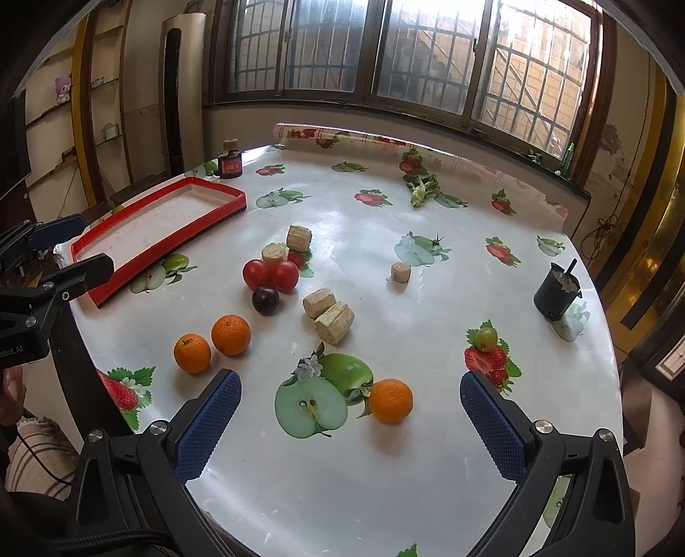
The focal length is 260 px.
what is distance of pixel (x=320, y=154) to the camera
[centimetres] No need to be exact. Depth: 70 centimetres.
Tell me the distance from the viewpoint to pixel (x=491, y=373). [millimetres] Roughly 238 millimetres.
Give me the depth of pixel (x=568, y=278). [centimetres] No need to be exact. About 29 centimetres from the camera.
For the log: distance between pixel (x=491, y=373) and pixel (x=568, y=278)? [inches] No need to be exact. Looks like 8 inches.
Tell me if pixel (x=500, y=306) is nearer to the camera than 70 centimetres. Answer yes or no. yes
